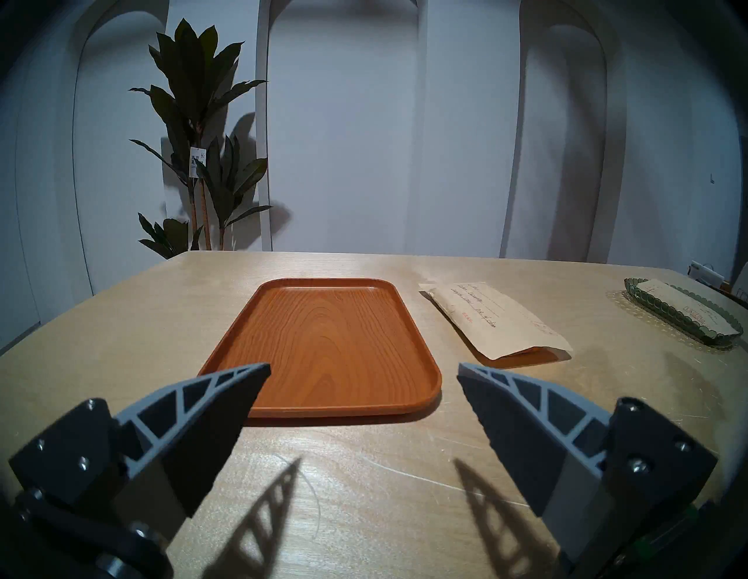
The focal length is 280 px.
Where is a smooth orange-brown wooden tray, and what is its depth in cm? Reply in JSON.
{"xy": [344, 348], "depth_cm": 24.3}
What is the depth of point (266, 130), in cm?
142.2
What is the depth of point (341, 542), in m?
0.10
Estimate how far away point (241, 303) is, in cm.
33.0
